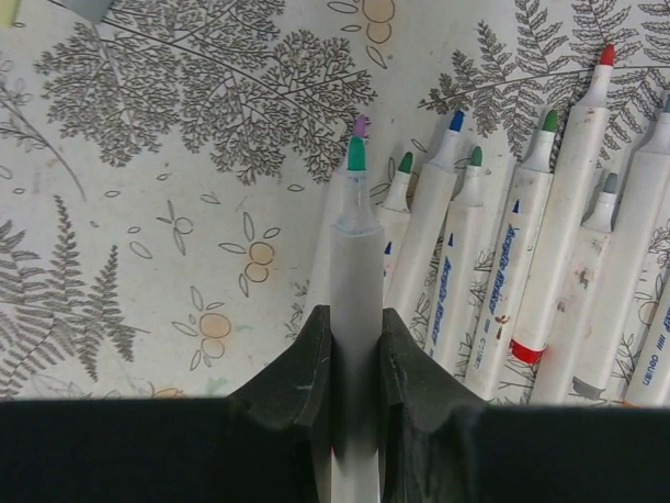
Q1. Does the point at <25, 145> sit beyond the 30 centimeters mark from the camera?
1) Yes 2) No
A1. 2) No

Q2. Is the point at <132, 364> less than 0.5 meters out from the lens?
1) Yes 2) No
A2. 1) Yes

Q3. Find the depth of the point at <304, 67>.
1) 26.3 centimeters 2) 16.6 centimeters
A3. 2) 16.6 centimeters

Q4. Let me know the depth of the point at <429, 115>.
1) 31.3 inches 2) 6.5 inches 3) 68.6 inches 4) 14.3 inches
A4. 2) 6.5 inches

